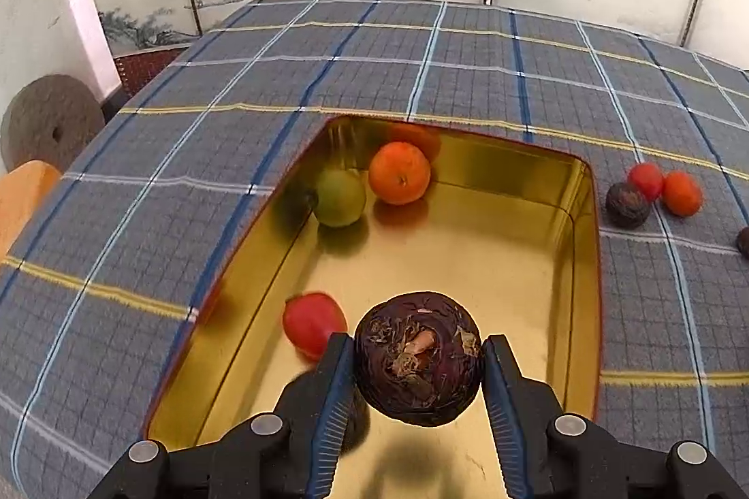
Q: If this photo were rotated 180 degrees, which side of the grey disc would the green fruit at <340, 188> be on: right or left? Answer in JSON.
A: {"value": "left"}
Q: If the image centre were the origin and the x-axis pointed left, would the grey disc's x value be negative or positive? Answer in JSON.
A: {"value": "positive"}
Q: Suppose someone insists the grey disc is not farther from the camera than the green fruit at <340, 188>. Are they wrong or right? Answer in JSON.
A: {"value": "wrong"}
